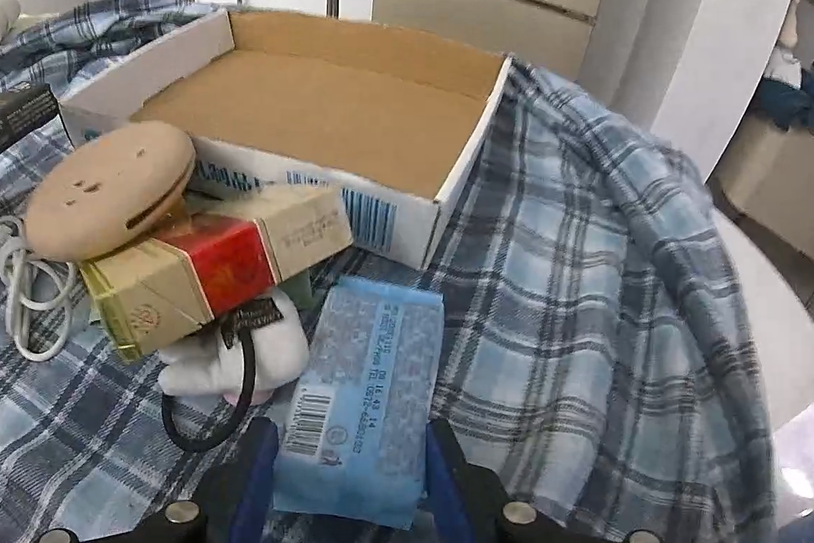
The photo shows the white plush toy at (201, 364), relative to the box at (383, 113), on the left.
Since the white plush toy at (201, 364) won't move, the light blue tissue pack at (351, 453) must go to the left in the image to meet it.
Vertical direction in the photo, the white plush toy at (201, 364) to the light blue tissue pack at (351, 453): down.
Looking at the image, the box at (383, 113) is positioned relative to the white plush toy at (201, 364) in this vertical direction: up.
